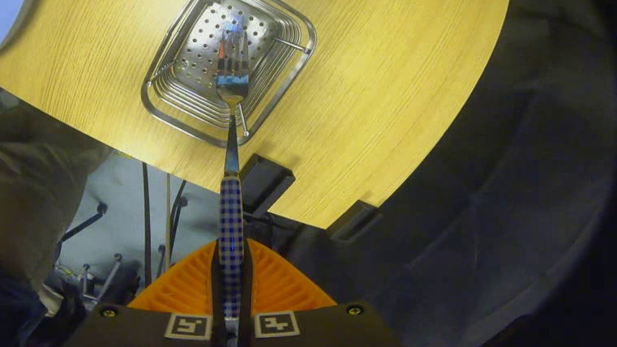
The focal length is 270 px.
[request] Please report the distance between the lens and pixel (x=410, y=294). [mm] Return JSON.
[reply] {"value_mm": 577}
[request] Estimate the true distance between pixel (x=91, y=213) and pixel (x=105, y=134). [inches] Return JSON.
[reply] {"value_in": 47.9}
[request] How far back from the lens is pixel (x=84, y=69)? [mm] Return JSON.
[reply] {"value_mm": 167}
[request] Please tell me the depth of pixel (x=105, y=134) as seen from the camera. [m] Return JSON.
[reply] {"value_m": 0.215}
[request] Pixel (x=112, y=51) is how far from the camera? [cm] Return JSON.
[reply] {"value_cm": 16.9}
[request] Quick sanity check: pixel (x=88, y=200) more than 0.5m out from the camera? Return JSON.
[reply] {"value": true}
